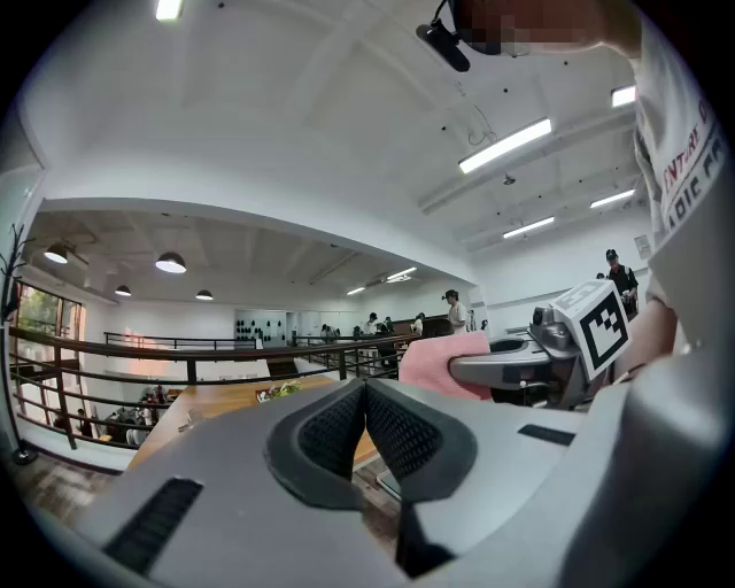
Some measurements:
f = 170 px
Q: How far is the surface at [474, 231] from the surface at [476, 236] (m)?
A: 0.134 metres
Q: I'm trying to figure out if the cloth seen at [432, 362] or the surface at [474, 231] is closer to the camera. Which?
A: The cloth seen at [432, 362]
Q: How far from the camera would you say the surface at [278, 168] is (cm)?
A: 159.8 centimetres
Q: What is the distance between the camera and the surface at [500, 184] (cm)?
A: 255.8 centimetres
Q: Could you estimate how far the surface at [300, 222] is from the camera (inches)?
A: 63.3 inches
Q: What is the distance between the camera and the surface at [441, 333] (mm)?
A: 1543 millimetres
